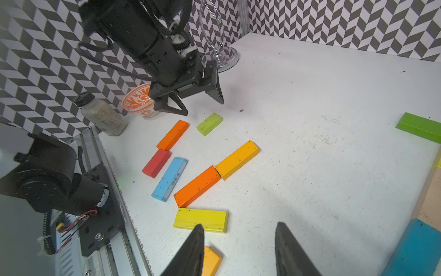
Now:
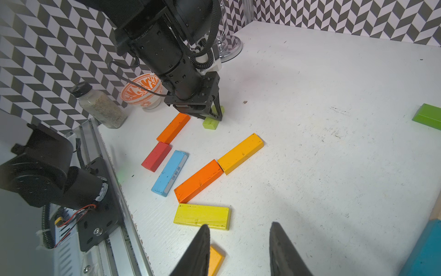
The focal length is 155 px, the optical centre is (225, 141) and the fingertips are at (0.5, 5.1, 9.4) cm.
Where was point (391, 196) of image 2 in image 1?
[376, 198]
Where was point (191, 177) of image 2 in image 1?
[190, 183]
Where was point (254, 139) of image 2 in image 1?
[250, 146]
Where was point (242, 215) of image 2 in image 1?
[239, 218]
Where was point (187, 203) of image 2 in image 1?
[186, 208]
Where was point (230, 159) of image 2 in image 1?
[227, 165]
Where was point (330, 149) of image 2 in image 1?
[321, 155]
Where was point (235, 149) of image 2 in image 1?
[232, 155]
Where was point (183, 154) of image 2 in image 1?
[182, 161]
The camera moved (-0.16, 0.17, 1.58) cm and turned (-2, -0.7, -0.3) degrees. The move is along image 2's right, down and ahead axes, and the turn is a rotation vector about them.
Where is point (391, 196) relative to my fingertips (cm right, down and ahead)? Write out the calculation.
In image 1: (376, 198)
Lens distortion: small, but non-square pixels can throw off triangulation
Depth by eye ≈ 20.1 cm
Right of the camera ≈ 21.7 cm
Down from the camera ≈ 6.7 cm
Offset = (right, down, depth) - fingertips = (21.7, 6.7, 20.1) - (0.5, 5.1, 9.4) = (21.2, 1.6, 10.7) cm
Would closing now pinch that exact spot? no
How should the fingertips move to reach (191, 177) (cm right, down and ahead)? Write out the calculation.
In image 1: (190, 183)
Lens distortion: small
Without the rotation = (190, 183) rotated by (2, 0.7, 0.3) degrees = (192, 177)
Shift in x = 192 - 191 = 1 px, too small to triangulate
Depth by eye ≈ 27.7 cm
Right of the camera ≈ -6.0 cm
Down from the camera ≈ 6.2 cm
Offset = (right, down, depth) - fingertips = (-6.0, 6.2, 27.7) - (0.5, 5.1, 9.4) = (-6.5, 1.1, 18.3) cm
Would closing now pinch that exact spot? no
